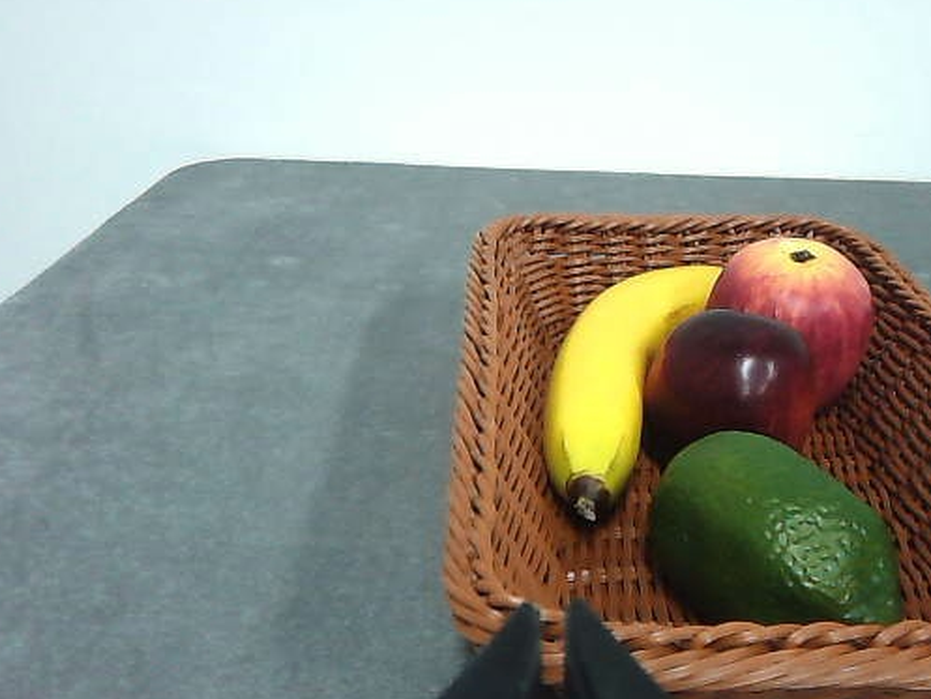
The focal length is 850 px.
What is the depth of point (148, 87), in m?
0.646
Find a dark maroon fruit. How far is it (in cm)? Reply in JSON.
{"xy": [731, 370], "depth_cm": 29.9}
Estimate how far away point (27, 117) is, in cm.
65.6
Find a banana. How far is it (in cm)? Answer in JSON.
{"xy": [609, 373], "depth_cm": 31.8}
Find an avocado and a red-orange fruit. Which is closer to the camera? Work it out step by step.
Avocado: pixel (774, 531), depth ≈ 23.8 cm
Red-orange fruit: pixel (800, 297), depth ≈ 33.3 cm
Comparison: 23.8 < 33.3
Closer: avocado
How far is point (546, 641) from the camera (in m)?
0.190
